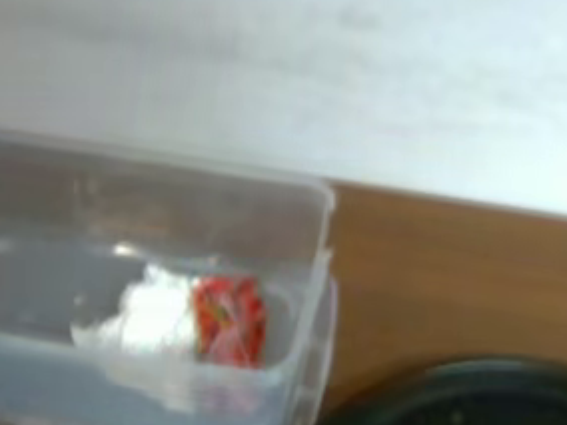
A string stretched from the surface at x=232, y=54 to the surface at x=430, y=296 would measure 288 millimeters.
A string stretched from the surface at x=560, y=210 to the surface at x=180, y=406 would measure 441 millimeters.
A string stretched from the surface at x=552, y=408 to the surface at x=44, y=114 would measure 563 millimeters.
